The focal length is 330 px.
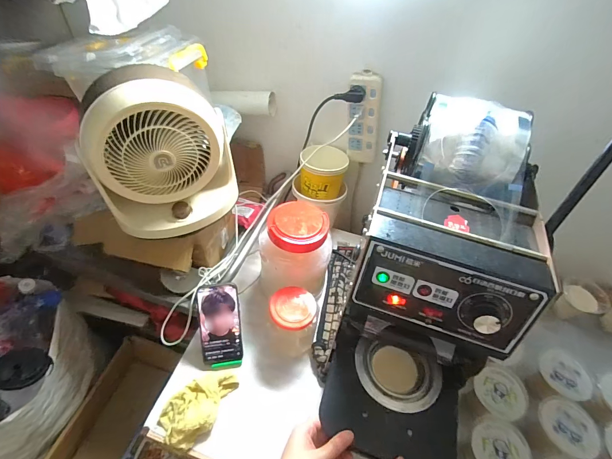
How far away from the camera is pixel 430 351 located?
0.481 m

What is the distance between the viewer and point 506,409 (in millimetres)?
562

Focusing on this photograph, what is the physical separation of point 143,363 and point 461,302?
102.9 centimetres

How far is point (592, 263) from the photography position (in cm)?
138.2

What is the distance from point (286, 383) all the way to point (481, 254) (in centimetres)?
46.4

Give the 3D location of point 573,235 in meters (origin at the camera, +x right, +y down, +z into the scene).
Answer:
(1.188, 0.028, 1.487)

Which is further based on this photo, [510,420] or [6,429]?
[6,429]

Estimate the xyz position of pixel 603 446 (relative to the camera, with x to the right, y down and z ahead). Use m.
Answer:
(0.491, 0.358, 0.553)

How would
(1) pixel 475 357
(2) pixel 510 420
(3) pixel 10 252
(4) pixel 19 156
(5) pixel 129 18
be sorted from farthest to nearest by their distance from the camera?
(4) pixel 19 156 → (3) pixel 10 252 → (2) pixel 510 420 → (1) pixel 475 357 → (5) pixel 129 18

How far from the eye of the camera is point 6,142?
787 millimetres

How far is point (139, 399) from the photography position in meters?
1.013

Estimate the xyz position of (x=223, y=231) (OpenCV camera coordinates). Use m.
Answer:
(-0.209, 0.006, 0.825)

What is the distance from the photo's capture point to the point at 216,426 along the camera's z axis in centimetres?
58.9

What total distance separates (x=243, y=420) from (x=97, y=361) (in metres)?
0.530

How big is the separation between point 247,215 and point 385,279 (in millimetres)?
537

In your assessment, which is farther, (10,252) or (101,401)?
(101,401)

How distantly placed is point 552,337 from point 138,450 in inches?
44.47

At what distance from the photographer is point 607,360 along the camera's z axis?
65.5cm

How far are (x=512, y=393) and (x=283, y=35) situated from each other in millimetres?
820

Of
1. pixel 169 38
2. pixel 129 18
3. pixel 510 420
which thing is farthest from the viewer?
pixel 169 38

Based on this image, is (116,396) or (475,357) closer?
(475,357)

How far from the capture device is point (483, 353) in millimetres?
471

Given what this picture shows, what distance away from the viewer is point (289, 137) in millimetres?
864
